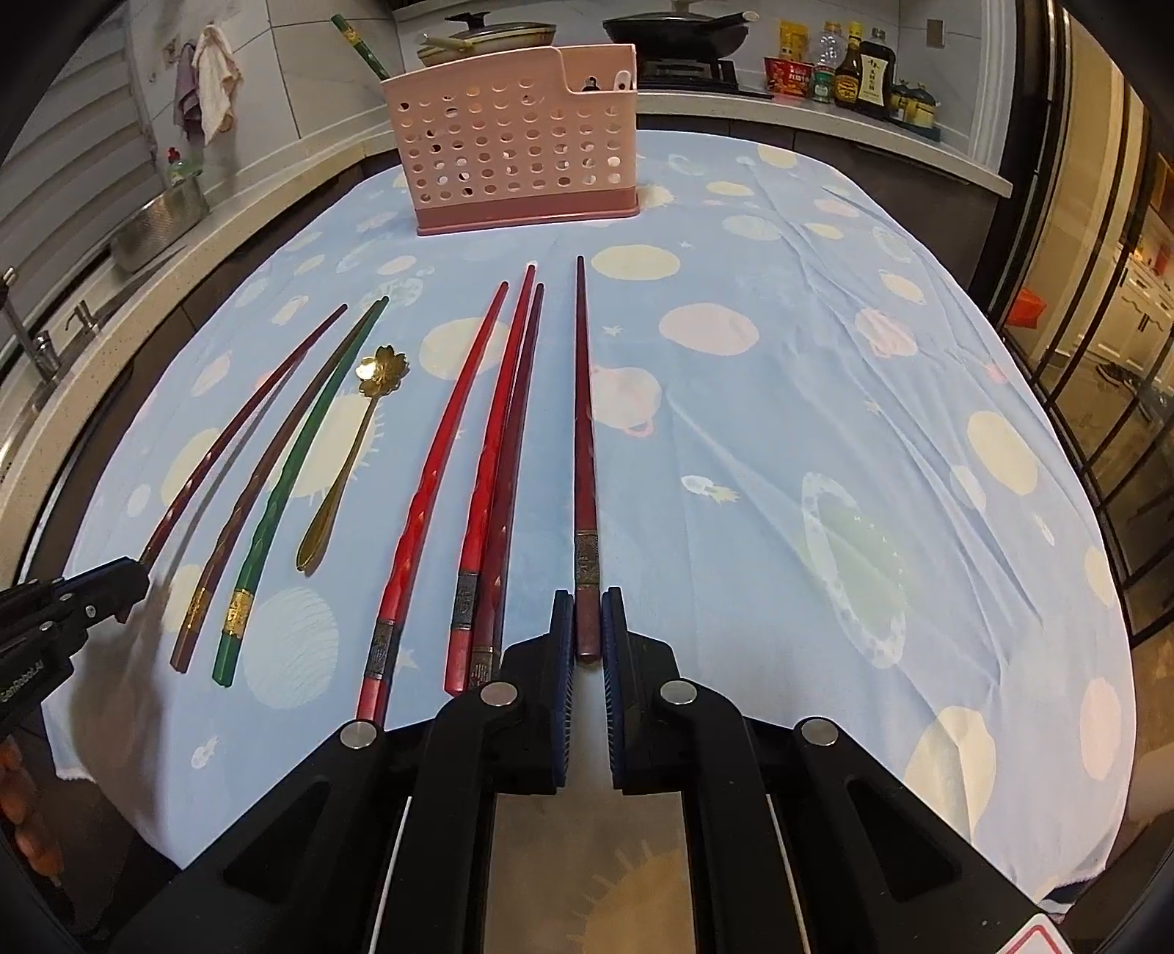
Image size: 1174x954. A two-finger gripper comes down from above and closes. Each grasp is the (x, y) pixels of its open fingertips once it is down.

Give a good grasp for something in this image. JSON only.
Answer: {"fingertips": [[345, 374], [426, 371]]}

